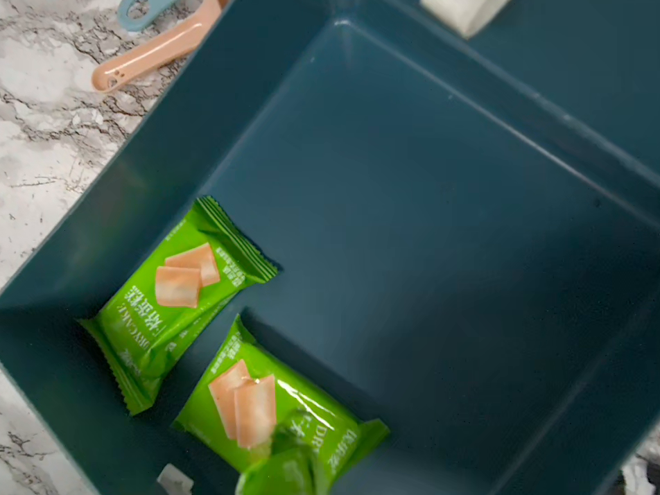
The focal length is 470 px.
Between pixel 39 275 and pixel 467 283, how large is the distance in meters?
0.172

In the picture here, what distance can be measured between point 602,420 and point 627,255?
0.062 metres

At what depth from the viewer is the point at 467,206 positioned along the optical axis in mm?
202

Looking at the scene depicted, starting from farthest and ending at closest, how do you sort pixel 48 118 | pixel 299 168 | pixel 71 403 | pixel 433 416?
pixel 48 118 → pixel 299 168 → pixel 433 416 → pixel 71 403

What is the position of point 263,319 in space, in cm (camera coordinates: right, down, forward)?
(-3.0, 3.0, 20.2)

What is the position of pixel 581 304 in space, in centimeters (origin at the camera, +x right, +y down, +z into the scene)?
(9.5, 2.1, 18.7)

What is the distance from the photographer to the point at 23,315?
175 millimetres

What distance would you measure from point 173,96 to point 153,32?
208mm

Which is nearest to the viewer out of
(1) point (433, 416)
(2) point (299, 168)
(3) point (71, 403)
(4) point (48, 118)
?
(3) point (71, 403)

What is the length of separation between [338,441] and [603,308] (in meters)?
0.110

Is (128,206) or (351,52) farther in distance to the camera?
(351,52)

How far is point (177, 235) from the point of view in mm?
207

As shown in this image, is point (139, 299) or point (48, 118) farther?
point (48, 118)

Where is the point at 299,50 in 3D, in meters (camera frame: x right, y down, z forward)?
(-0.015, -0.085, 0.224)

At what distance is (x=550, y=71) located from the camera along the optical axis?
12.7 cm

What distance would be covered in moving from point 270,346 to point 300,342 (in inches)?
0.52

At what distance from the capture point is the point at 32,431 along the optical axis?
0.925ft

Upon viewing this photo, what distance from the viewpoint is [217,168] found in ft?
0.732

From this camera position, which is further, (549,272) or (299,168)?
(299,168)

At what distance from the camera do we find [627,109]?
0.395 feet

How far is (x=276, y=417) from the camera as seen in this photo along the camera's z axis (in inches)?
6.96

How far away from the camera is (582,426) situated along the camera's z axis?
0.167 m

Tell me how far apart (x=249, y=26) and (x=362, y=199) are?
8.0cm
